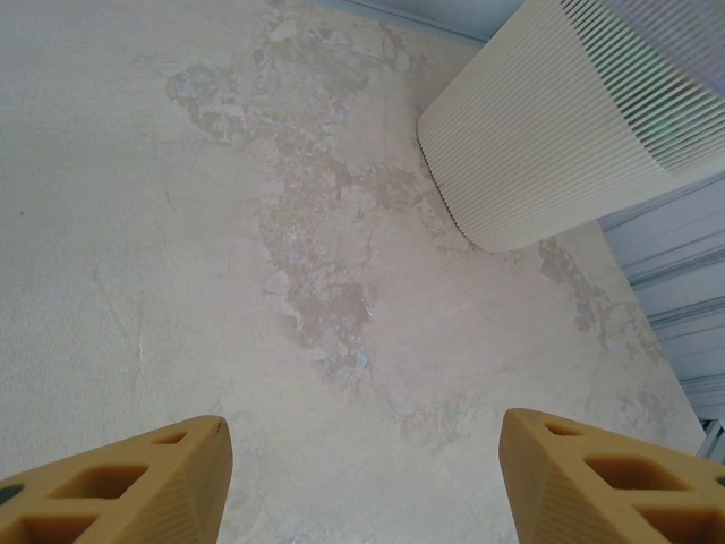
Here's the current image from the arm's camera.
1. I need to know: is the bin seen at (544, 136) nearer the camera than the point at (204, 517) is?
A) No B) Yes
A)
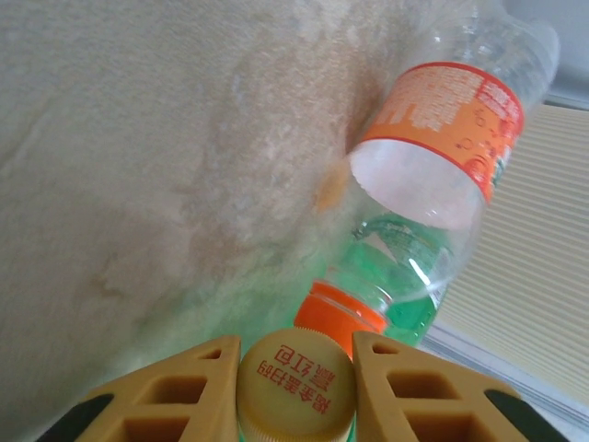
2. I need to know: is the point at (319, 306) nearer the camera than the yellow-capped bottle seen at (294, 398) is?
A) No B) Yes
A)
